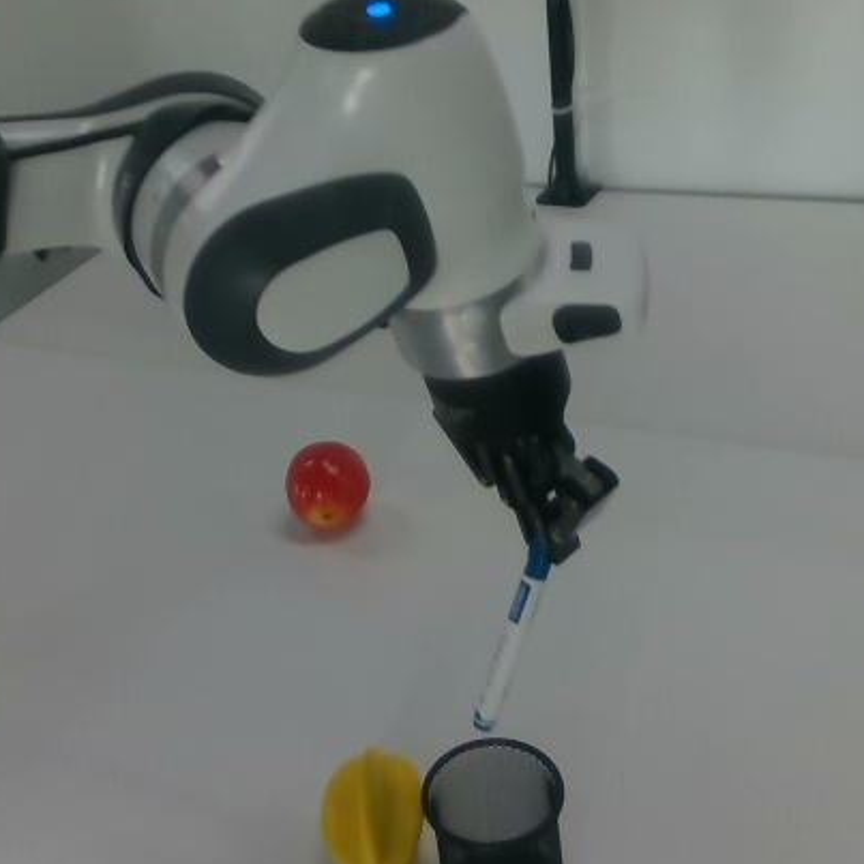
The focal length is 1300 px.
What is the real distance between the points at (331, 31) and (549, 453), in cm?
25.4
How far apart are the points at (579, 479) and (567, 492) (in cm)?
1.4
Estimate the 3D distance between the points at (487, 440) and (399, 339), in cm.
7.5
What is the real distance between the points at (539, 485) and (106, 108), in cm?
30.1
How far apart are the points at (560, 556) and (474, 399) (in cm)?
15.6
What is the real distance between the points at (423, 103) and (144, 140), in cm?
14.0
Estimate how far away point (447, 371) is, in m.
0.638
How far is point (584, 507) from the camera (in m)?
0.685
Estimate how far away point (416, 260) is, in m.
0.564
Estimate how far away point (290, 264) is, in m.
0.531
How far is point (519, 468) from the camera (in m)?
0.708
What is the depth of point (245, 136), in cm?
54.8
